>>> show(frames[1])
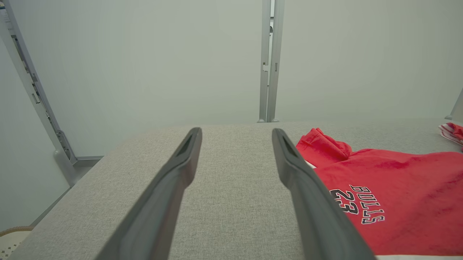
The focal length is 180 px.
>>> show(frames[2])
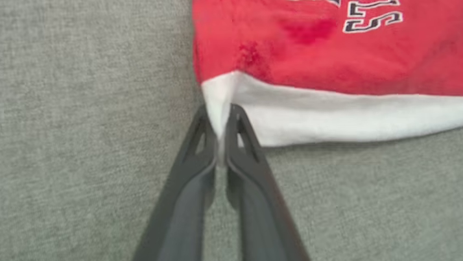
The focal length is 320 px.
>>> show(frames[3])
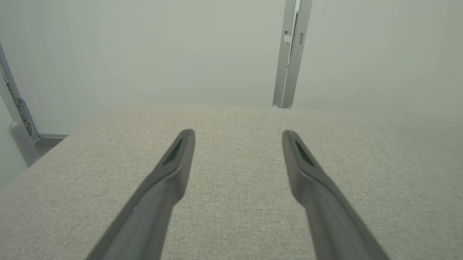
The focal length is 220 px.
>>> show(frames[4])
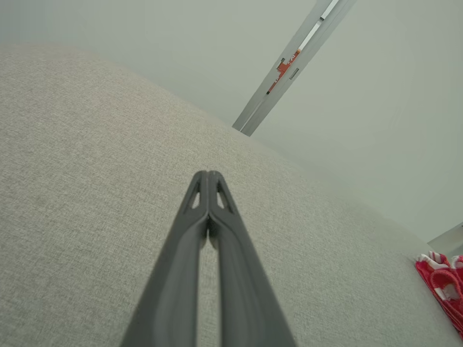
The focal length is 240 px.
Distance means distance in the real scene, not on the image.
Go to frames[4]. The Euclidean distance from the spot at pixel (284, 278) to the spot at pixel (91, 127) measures 266 mm.
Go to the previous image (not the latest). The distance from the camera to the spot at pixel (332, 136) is 384 mm.
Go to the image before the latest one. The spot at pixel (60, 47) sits 741 mm from the camera.
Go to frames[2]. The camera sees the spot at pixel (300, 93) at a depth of 132 mm.
